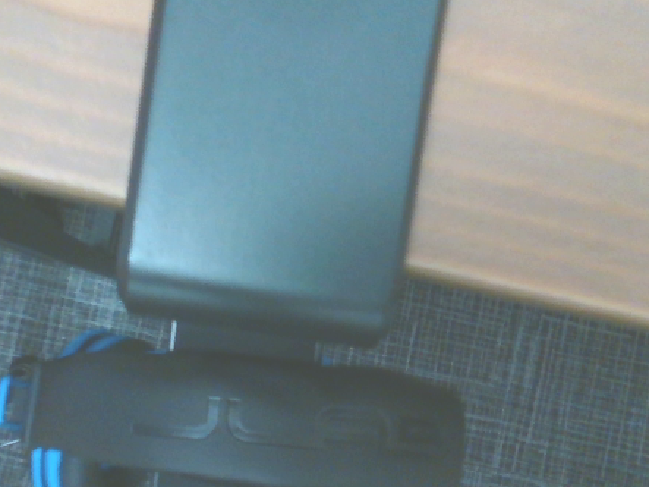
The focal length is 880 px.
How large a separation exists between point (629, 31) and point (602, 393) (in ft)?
2.80

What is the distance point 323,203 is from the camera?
0.414ft

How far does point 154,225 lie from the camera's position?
12.3 cm

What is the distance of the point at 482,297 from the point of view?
36.64 inches

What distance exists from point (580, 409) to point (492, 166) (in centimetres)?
85.0

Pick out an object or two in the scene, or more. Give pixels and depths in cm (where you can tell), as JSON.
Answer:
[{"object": "black clamp-on hanger", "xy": [283, 116]}, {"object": "carpet", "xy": [620, 484], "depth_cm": 93.0}]

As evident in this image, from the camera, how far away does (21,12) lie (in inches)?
5.10

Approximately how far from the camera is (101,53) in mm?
131

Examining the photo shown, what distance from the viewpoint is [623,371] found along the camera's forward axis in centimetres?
93.8

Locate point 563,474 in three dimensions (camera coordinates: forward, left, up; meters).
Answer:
(0.926, -0.242, -0.235)

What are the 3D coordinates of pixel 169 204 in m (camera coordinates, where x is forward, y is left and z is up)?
(0.123, 0.022, 0.005)

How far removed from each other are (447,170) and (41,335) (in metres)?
0.84

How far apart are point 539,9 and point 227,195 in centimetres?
5.5

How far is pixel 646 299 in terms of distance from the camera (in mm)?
139

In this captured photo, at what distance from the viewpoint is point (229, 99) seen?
125 millimetres
